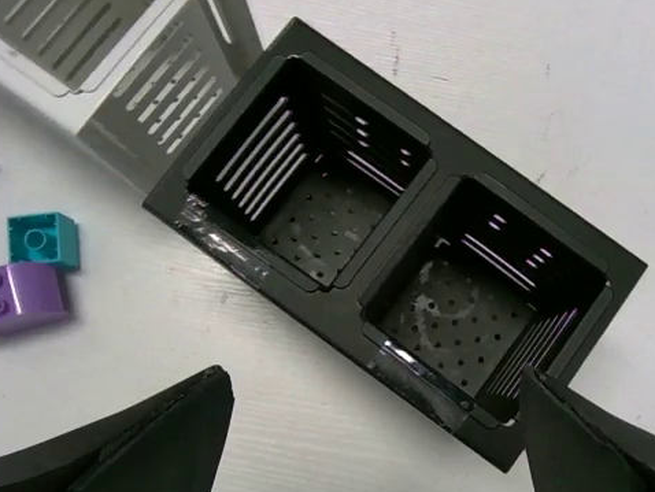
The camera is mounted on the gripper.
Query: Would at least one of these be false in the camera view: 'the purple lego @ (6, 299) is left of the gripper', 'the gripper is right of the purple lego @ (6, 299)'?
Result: No.
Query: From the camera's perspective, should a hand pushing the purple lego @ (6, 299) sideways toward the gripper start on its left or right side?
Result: Left.
